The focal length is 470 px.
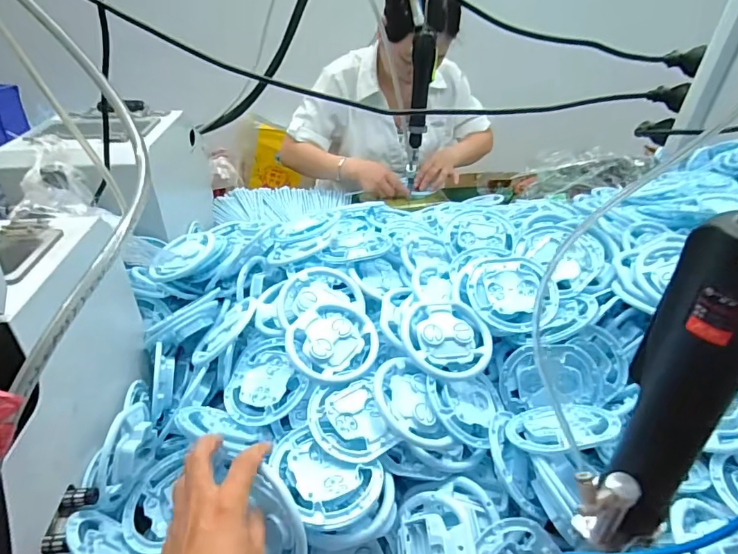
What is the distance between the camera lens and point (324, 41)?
1337 millimetres

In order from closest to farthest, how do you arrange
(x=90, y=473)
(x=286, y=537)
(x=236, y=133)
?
(x=286, y=537)
(x=90, y=473)
(x=236, y=133)

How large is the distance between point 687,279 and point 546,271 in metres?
0.396

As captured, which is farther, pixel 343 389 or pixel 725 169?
pixel 725 169

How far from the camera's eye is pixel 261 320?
1.951 ft

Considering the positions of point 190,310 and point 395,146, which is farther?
point 395,146

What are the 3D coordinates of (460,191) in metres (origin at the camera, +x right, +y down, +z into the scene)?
(0.242, -0.227, 1.250)

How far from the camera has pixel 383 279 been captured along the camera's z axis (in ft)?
2.041

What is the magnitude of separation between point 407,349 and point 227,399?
213 mm

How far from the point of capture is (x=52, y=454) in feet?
1.318

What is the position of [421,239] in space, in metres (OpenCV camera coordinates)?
(0.075, -0.054, 0.676)

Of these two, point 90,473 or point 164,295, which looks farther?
point 164,295

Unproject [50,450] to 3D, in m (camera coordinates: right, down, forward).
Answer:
(-0.270, 0.147, 0.399)

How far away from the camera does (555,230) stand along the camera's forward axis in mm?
630

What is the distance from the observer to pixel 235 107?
960 millimetres

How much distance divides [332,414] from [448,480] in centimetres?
13.7

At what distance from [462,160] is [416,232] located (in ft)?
1.936

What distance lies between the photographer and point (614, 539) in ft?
0.910

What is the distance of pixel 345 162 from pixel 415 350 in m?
0.732

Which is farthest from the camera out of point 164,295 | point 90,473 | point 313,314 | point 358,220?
point 358,220

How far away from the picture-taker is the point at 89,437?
46.3cm

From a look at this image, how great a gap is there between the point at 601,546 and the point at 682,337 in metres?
0.147

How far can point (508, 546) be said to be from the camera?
0.424 meters
